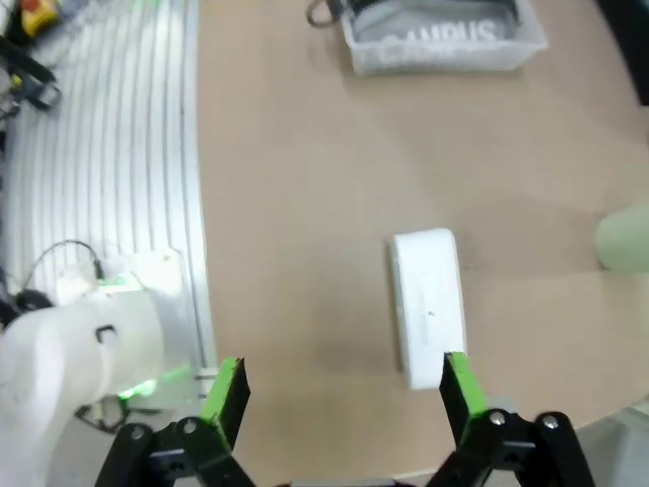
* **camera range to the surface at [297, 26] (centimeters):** 37.1
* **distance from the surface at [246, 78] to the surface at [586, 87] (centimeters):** 42.7
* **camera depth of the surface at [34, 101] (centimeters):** 49.9
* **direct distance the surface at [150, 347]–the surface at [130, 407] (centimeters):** 14.5
